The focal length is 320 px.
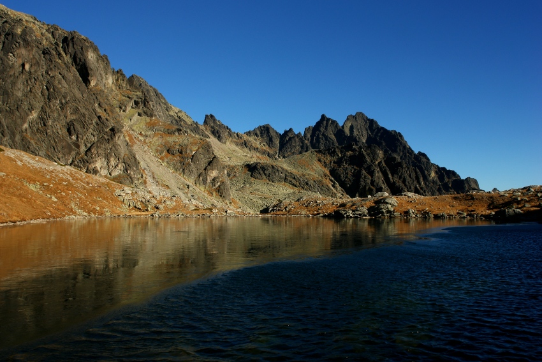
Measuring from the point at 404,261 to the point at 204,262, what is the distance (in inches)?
771

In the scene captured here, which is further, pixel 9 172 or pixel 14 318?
pixel 9 172

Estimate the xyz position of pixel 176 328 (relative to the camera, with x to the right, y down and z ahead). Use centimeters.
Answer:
(-434, 675, 1479)

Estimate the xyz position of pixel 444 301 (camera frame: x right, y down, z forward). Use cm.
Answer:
(1022, 711, 1905)

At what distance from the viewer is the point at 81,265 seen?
26.6 meters

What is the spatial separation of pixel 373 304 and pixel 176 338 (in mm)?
10927

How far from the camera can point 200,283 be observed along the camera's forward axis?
23.0m

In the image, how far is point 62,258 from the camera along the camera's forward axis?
29.1 m

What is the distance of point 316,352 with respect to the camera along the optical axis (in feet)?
40.9

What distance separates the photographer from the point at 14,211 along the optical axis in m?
63.9

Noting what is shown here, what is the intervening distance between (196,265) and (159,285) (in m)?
6.99

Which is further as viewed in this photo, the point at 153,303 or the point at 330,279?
the point at 330,279

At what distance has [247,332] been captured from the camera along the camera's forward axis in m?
14.5

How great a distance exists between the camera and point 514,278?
24391 millimetres

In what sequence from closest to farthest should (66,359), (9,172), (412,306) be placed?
(66,359), (412,306), (9,172)

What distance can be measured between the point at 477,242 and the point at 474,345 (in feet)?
125

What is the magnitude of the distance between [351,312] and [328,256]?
58.7 ft

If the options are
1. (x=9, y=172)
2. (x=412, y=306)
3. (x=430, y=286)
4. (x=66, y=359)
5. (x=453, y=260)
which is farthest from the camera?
(x=9, y=172)

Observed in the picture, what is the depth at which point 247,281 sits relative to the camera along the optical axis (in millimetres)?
23656

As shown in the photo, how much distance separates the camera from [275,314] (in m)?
16.8

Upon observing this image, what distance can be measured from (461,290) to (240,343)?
1606 cm

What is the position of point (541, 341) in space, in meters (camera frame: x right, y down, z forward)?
(11.64, 6.88, 13.88)

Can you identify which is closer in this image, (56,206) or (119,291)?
(119,291)
